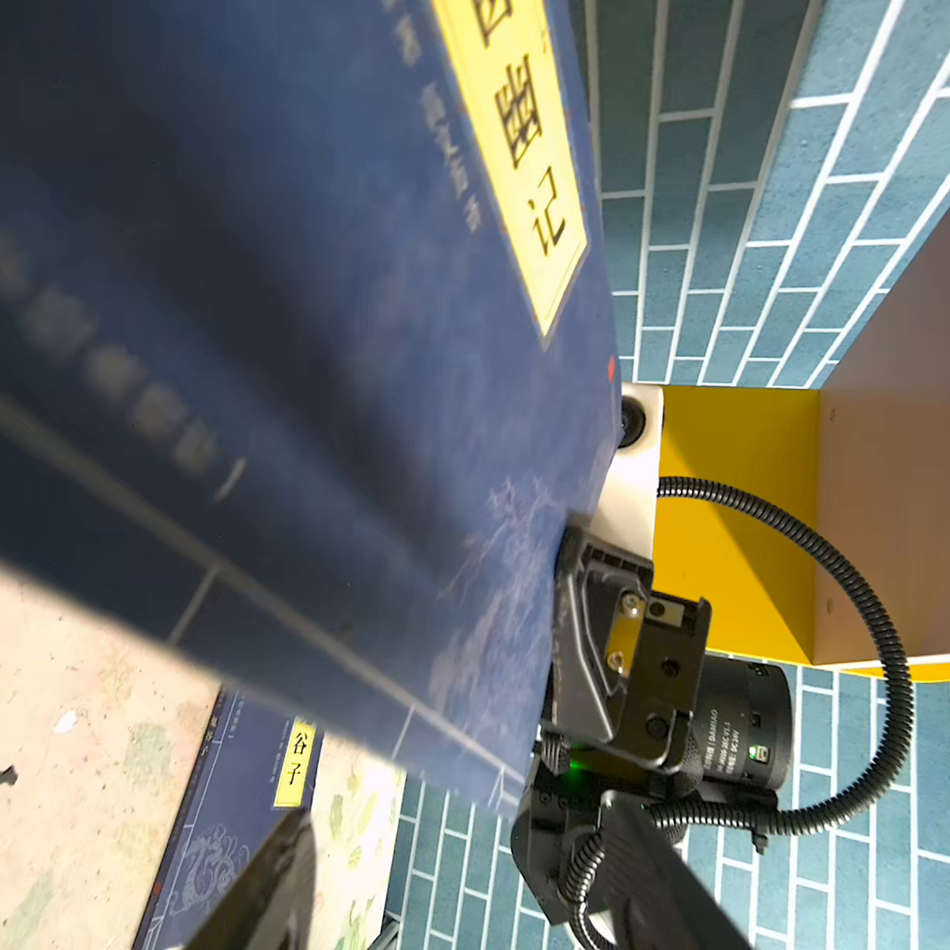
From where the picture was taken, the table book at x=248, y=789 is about 40 centimeters away.
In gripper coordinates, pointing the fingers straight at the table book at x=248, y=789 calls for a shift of 16 centimeters left and 27 centimeters down.
